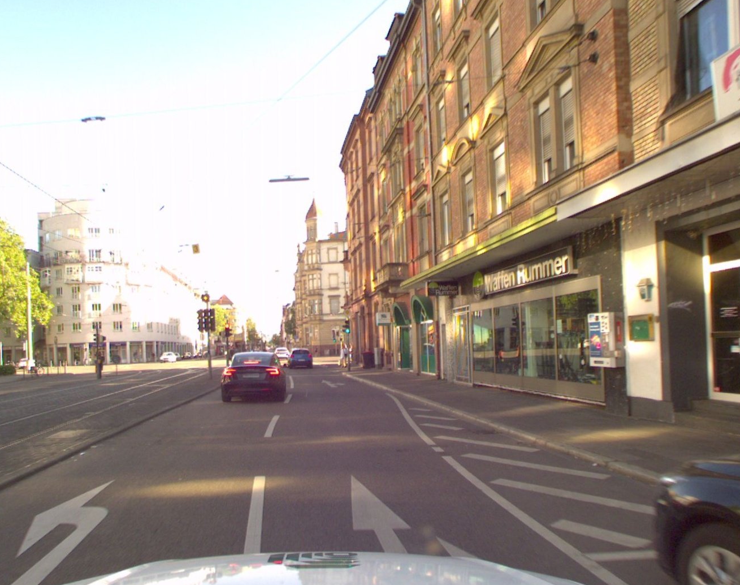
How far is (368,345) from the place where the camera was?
36808 mm

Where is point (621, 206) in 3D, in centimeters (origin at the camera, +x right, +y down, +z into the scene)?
(416, -139, 1008)

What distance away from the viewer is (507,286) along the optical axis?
15.4 meters

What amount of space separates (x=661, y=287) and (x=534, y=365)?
5309 mm

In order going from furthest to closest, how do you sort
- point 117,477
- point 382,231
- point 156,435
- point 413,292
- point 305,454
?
point 382,231 → point 413,292 → point 156,435 → point 305,454 → point 117,477

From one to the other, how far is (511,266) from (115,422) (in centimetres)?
1043

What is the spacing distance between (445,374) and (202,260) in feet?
35.3

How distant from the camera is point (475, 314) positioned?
704 inches

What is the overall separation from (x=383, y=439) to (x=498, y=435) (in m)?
2.03

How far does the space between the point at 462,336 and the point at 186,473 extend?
14786 mm

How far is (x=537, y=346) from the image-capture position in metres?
14.9

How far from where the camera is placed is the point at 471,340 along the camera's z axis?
1847 cm

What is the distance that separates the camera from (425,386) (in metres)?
18.9

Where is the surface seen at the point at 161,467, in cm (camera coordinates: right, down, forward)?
(-273, 225, 670)

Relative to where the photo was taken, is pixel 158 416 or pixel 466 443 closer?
pixel 466 443

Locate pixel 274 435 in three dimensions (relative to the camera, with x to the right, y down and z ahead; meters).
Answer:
(-1.71, 2.49, 9.28)

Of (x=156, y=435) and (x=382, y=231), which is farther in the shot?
(x=382, y=231)

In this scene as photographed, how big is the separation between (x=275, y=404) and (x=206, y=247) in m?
9.47

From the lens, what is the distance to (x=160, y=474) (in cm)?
628

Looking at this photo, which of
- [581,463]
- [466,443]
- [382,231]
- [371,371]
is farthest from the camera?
[382,231]

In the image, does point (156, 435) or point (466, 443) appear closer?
point (466, 443)

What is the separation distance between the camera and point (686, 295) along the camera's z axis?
9935mm

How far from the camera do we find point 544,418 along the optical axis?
422 inches
